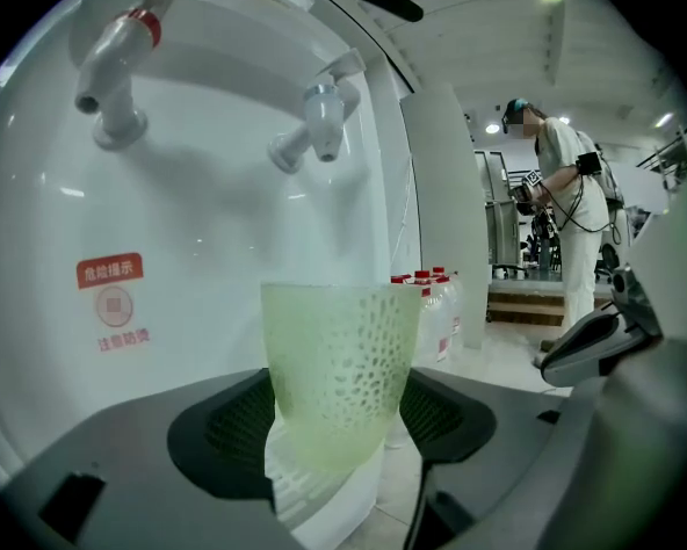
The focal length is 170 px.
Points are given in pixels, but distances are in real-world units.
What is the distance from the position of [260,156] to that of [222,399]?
0.14 metres

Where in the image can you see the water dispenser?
[195, 204]

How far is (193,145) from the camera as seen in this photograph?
6.3 cm

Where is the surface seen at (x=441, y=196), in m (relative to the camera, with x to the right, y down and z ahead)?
(0.627, -0.501, 0.993)

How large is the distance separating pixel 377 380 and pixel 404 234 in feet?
4.08

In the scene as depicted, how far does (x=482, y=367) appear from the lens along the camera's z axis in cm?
73.0

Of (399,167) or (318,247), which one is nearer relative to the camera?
(318,247)

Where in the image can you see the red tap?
(114,65)

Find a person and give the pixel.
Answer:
(568, 169)

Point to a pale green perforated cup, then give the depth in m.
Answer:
[339,371], 0.056 m

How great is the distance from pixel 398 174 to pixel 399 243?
0.51m

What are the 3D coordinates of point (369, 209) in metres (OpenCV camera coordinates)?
(0.023, -0.057, 0.148)

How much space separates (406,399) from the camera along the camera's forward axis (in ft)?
0.25

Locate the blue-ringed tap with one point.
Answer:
[319, 109]

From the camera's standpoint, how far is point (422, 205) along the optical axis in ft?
3.54

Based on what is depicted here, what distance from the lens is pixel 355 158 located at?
0.14m

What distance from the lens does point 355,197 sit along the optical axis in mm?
149

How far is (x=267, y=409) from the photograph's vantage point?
7.0cm

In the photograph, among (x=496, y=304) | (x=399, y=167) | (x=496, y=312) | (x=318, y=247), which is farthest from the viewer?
(x=496, y=304)

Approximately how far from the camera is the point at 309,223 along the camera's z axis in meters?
0.14

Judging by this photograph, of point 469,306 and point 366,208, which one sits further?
point 469,306

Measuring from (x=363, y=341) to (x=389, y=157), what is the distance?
149.7cm
